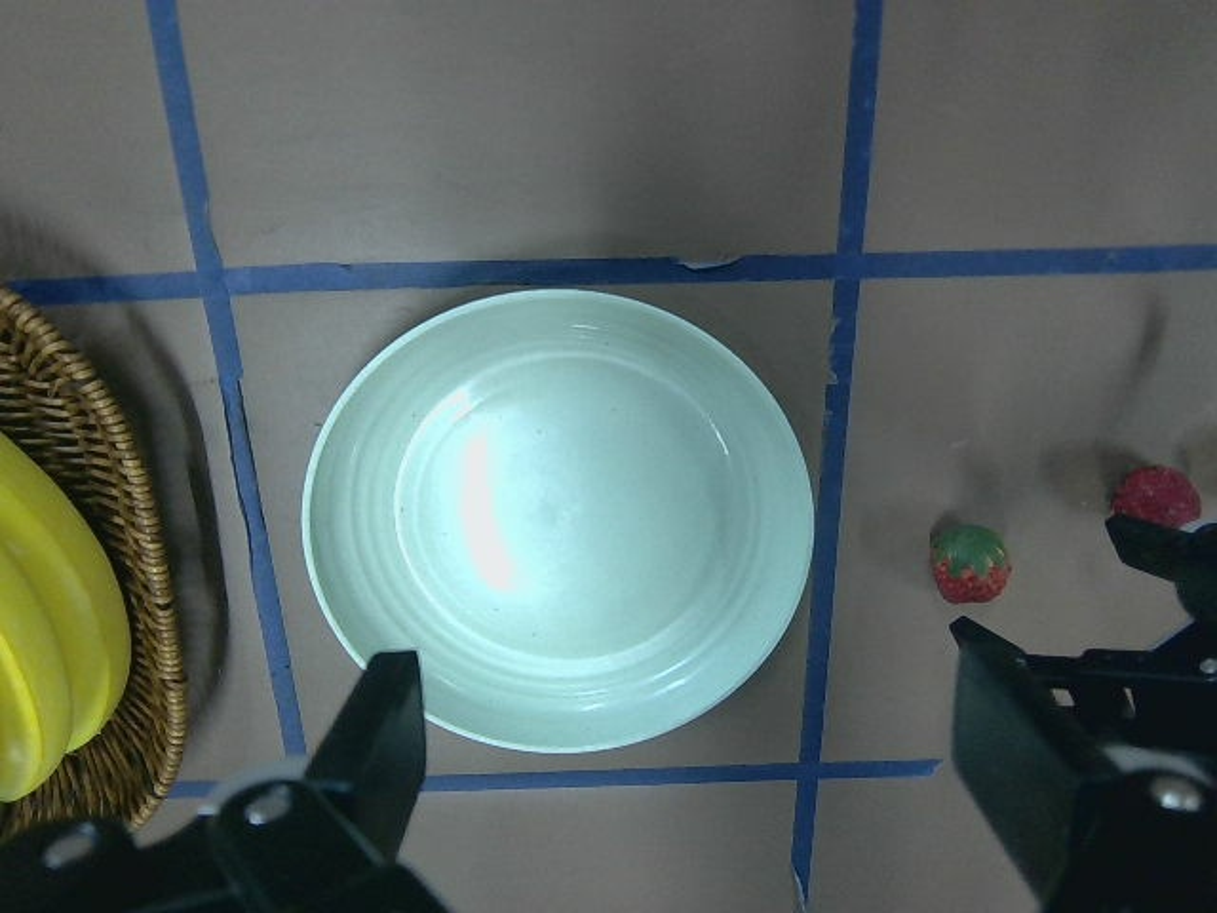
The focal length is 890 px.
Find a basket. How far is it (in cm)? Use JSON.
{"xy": [61, 413], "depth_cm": 33.5}
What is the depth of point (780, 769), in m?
0.418
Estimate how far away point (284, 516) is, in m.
0.363
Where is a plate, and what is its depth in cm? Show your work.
Pixel: (560, 489)
Edges: (365, 368), (754, 670)
Size in pixels = sqrt((754 - 365)^2 + (670 - 368)^2) = 492 px
True size: about 19.6 cm
Depth = focal length * true size / size in pixels = 890 * 19.6 / 492 = 35.5 cm
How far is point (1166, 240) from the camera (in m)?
0.333
